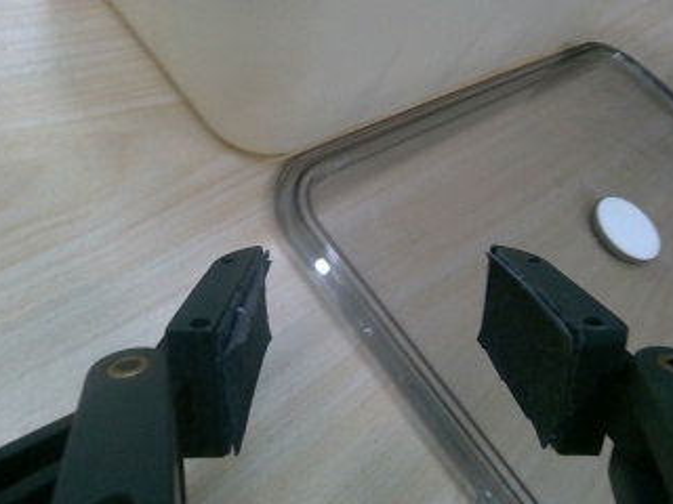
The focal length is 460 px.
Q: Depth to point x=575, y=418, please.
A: 73 millimetres
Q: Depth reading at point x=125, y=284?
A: 135 millimetres
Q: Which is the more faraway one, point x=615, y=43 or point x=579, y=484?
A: point x=615, y=43
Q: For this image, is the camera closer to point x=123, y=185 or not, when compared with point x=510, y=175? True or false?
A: true
